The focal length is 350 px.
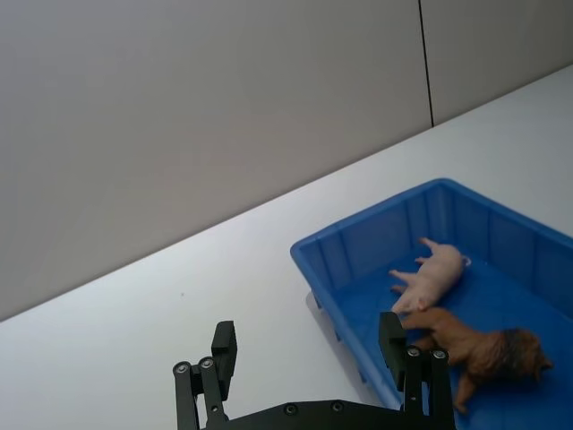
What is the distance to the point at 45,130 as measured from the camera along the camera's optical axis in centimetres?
43.5

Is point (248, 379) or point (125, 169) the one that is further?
point (125, 169)

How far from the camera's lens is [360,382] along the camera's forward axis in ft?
0.917

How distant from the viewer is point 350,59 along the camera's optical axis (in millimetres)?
545

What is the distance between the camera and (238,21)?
0.472 m

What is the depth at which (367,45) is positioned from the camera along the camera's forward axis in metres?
0.546

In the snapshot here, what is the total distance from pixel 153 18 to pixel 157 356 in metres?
0.397

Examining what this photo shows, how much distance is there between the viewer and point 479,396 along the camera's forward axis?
24.0 cm

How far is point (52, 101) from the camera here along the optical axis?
427 mm

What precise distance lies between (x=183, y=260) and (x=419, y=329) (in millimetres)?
330

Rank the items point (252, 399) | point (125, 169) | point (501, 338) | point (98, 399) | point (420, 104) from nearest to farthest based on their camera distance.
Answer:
1. point (501, 338)
2. point (252, 399)
3. point (98, 399)
4. point (125, 169)
5. point (420, 104)

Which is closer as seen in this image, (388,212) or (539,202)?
(388,212)

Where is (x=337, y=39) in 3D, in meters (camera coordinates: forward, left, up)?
(0.527, -0.075, 0.255)

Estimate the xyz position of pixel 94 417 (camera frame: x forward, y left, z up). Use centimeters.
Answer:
(31.5, 17.5, -18.7)

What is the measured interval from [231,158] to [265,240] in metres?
0.144

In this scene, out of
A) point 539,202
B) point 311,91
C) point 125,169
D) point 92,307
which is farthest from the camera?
point 311,91

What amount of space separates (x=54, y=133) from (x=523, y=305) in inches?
21.22

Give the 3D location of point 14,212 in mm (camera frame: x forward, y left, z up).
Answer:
(459, 359, -4)

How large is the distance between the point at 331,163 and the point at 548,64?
0.479 meters

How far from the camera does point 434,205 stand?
1.170 feet

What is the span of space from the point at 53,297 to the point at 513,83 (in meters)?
0.874

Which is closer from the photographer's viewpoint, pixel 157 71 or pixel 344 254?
pixel 344 254

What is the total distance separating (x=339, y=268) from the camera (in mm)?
346
